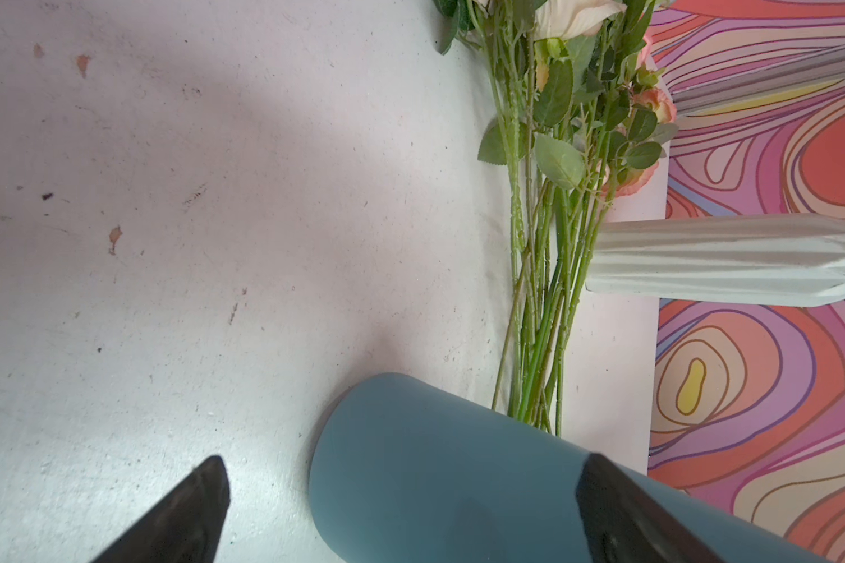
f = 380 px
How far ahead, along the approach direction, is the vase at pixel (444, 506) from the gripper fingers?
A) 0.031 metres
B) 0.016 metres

A)

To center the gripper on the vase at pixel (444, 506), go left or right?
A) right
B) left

A)

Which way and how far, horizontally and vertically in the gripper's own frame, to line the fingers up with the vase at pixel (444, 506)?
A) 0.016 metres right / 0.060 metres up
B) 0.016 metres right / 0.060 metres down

B)

